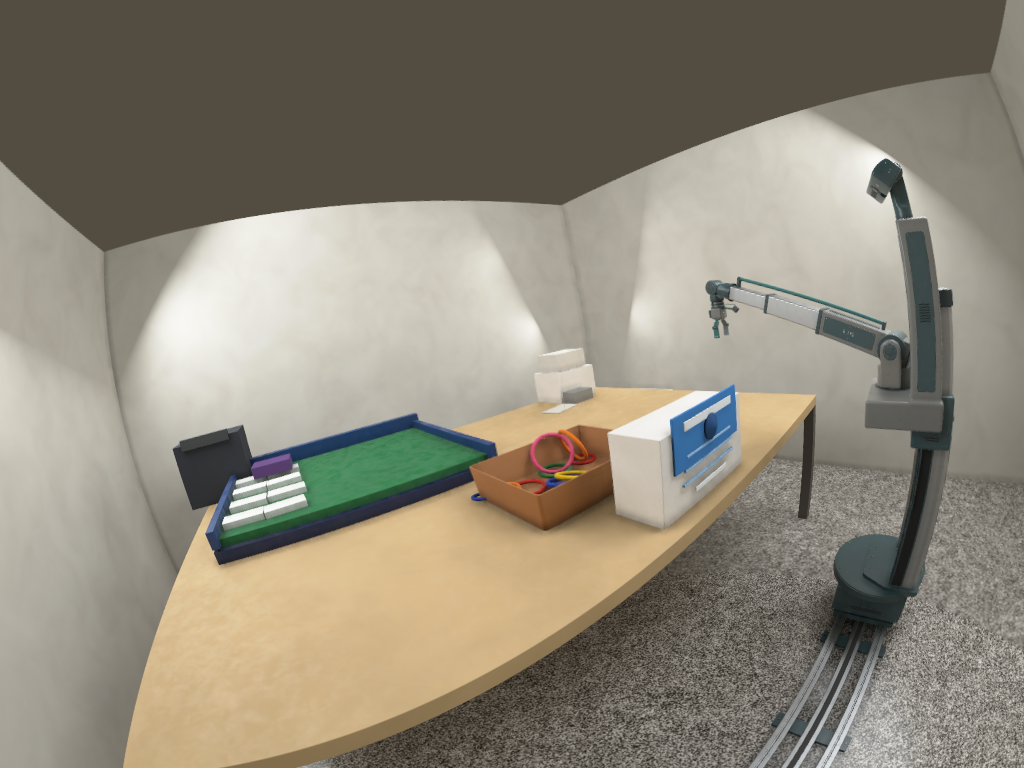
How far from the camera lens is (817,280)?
207.6 centimetres

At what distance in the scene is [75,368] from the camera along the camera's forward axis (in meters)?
1.25

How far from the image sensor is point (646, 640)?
1.32 m

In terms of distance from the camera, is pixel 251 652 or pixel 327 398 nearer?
pixel 251 652

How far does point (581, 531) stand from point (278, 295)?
2.66 m

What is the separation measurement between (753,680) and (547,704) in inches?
30.24

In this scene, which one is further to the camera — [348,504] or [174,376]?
[174,376]

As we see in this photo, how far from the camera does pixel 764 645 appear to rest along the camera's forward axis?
42.10 inches

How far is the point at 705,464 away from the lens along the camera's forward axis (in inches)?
41.53

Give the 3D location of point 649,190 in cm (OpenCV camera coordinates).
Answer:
(122.3, -172.1, 304.3)

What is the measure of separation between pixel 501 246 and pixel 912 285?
10.918 feet

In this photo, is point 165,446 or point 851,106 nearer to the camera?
point 851,106

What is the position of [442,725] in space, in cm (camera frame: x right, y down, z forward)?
(-25.6, 126.0, 104.0)

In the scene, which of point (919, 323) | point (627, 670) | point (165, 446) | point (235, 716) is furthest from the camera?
point (165, 446)

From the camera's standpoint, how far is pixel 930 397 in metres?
0.67

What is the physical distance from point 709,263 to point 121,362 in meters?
4.59

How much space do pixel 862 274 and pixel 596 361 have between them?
2795 mm

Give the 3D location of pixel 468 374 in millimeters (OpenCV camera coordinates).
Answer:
(-382, -83, 3419)

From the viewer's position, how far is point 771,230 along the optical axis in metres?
2.27

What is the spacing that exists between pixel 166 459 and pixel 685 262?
4.38 m

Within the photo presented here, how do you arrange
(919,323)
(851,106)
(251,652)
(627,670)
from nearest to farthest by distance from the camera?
1. (251,652)
2. (919,323)
3. (627,670)
4. (851,106)

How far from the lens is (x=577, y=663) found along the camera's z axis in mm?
1288

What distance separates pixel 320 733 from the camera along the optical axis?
422mm
